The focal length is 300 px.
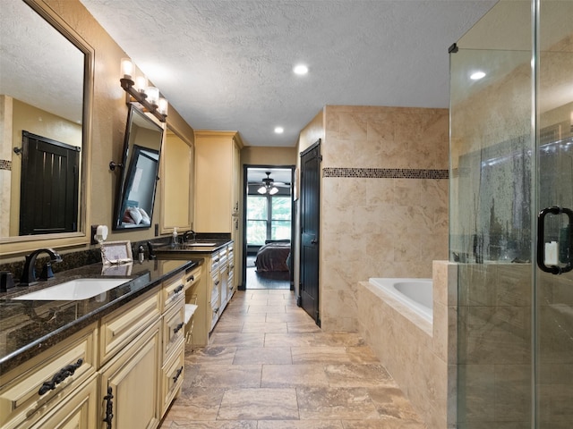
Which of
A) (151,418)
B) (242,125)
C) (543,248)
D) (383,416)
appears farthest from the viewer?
(242,125)

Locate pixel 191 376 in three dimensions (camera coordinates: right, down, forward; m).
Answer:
(-0.73, 1.24, 2.29)

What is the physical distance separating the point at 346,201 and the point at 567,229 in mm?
2126

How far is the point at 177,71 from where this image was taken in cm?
253

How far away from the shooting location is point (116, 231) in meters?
2.22

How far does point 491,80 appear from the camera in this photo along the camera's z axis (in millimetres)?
1635

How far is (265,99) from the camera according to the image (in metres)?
3.14

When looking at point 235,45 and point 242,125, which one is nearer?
point 235,45

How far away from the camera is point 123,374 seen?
121cm

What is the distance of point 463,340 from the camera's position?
5.34ft

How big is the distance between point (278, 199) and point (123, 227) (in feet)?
25.6

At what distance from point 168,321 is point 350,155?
2.49 meters

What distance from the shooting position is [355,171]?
3.35 meters

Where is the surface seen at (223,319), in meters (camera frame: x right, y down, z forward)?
(-0.75, 1.25, 3.56)

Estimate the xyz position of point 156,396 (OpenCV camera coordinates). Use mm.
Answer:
(-694, 970, 1593)

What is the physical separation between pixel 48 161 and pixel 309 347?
248 centimetres

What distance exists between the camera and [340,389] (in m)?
2.14

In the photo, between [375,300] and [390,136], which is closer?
[375,300]

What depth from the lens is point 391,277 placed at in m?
3.34

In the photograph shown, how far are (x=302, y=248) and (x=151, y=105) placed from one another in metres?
2.59

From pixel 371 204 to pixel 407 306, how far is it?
4.37ft

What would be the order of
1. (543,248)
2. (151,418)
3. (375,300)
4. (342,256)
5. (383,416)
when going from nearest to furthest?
(543,248) → (151,418) → (383,416) → (375,300) → (342,256)

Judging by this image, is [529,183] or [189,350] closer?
[529,183]
